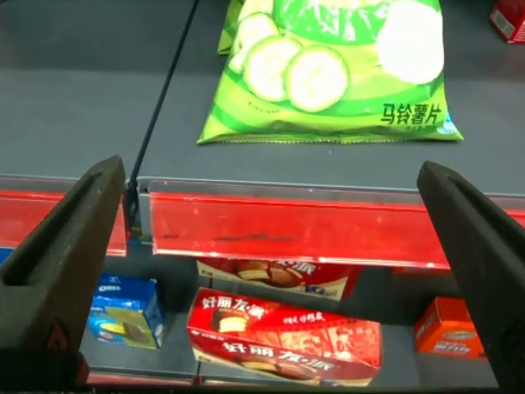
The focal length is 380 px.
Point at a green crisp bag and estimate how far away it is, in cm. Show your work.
Position in the image: (334, 77)
Edge pixels: (228, 57), (443, 57)
Size in pixels = 443 - 228 = 215 px
Actual size ≈ 12.3 cm
Depth = focal length * actual size / size in pixels = 380 * 12.3 / 215 = 21.7 cm
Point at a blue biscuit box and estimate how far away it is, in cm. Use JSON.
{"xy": [125, 321], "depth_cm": 48.4}
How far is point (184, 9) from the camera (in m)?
0.372
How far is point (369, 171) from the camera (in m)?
0.232
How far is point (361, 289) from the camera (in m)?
0.590
